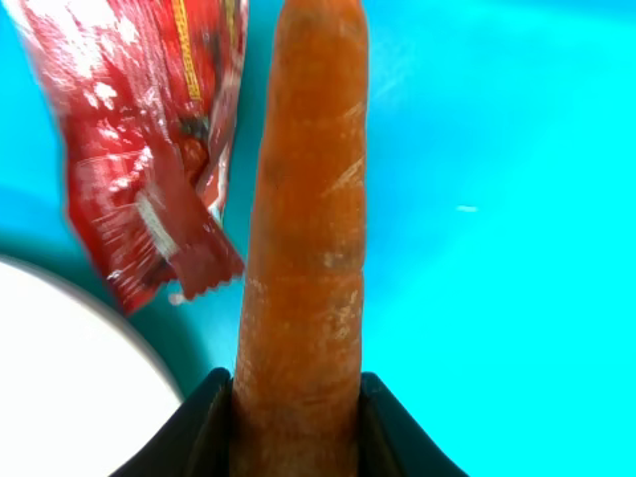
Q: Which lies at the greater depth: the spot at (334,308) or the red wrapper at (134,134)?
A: red wrapper at (134,134)
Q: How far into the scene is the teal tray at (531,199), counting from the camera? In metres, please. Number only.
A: 0.156
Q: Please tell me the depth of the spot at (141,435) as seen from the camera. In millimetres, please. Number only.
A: 162
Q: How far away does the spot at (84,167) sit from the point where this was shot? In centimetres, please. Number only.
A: 12.4
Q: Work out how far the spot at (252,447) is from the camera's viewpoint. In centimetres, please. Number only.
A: 7.7
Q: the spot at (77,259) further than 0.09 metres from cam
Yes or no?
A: yes
